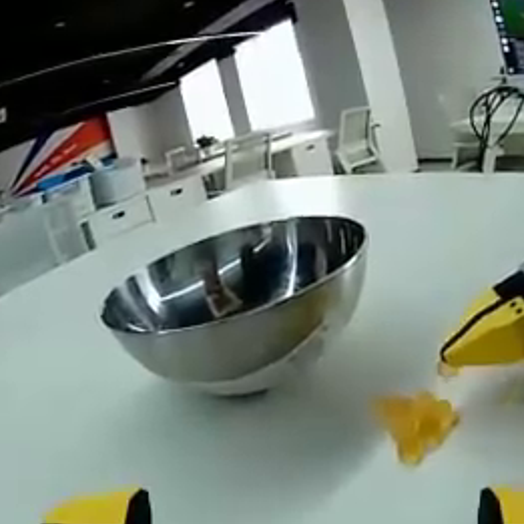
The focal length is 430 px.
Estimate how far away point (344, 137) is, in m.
3.34
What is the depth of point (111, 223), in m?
2.32
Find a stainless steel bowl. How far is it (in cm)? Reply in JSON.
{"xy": [225, 332], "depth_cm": 22.2}
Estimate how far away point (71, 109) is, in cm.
558.9
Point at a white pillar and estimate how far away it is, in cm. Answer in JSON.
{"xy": [346, 37], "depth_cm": 369.0}
